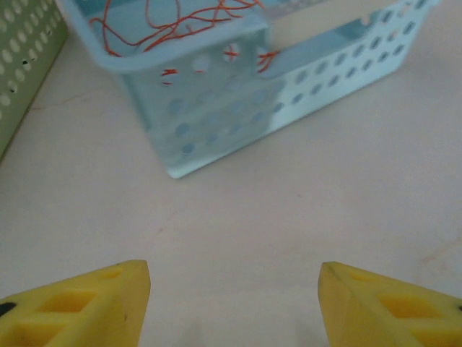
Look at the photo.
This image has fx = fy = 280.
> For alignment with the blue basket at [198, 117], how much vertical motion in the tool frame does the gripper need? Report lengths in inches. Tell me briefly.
1.4 inches up relative to the gripper axis.
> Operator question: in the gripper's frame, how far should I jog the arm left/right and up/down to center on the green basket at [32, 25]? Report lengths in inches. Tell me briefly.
Shift 6.5 inches left and 3.0 inches up.
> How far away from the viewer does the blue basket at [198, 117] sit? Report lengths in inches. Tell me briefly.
Close to 5.4 inches.
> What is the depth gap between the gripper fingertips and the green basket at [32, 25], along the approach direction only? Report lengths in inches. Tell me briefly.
7.6 inches ahead.
